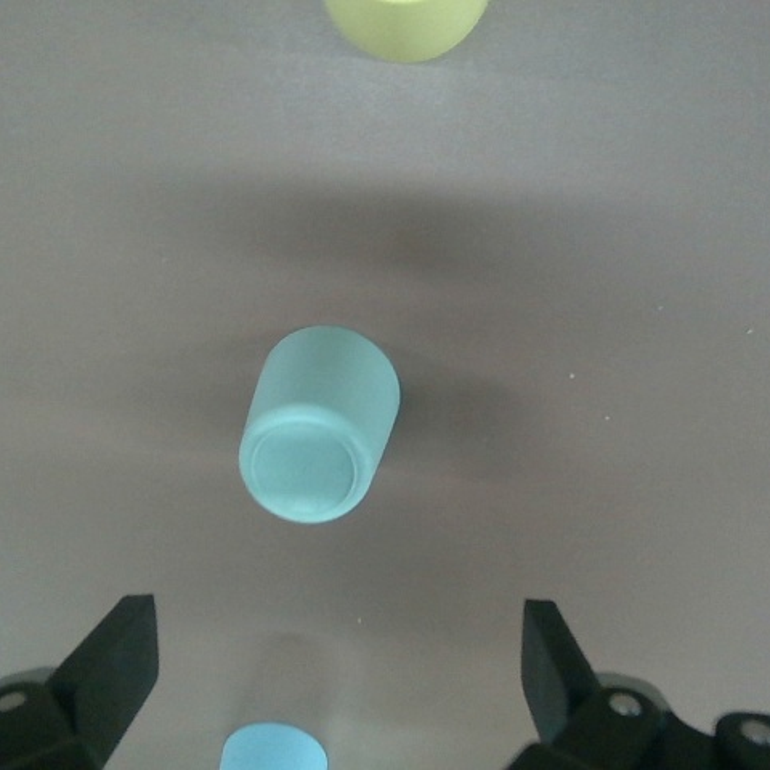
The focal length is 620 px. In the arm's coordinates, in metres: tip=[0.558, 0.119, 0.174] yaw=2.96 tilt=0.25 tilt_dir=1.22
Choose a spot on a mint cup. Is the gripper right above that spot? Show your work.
Mint cup: at (321, 421)
Where the gripper would land: (368, 447)
Error right in the image ≈ -0.019 m
Error up in the image ≈ 0.013 m
Image right, in the arm's axes = (cos(yaw), sin(yaw)) = (cos(2.96), sin(2.96)) = (-0.984, 0.181)
Image up, in the arm's axes = (-sin(yaw), cos(yaw)) = (-0.181, -0.984)
Move = error right × image right + error up × image up = -0.019 × (-0.984, 0.181) + 0.013 × (-0.181, -0.984) = (0.016, -0.016) m
Target = tip + move = (0.558, 0.119) + (0.016, -0.016) = (0.574, 0.103) m
Length of the move = √(0.016² + (-0.016)²) = 0.023 m
Lined up (within 0.02 m)? 0.023 ≥ 0.02, so no
